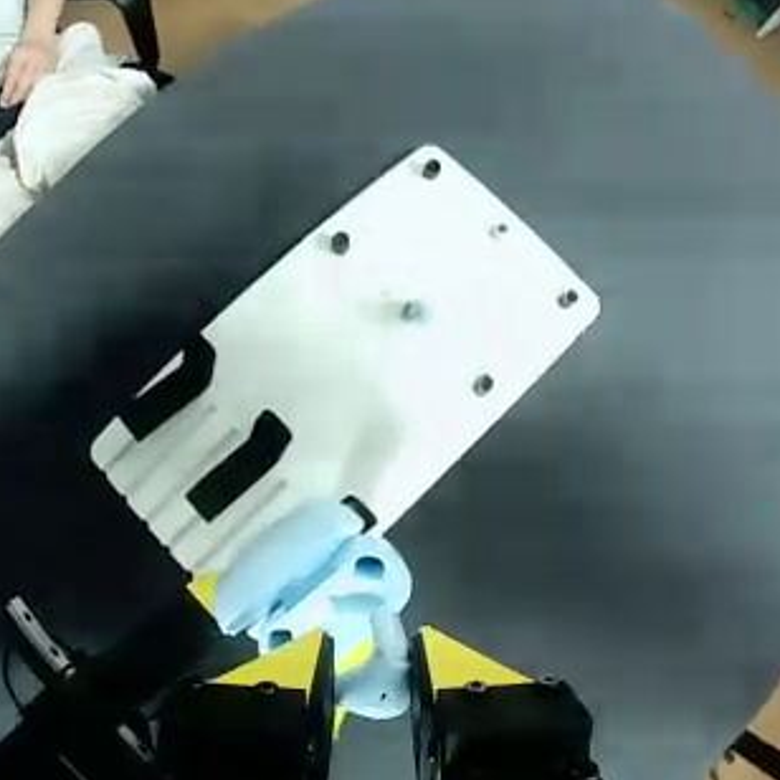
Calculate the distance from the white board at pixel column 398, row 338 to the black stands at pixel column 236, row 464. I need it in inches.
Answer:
around 5 inches
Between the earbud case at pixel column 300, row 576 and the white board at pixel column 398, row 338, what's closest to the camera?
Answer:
the earbud case
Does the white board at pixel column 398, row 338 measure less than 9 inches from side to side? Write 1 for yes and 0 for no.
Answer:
1
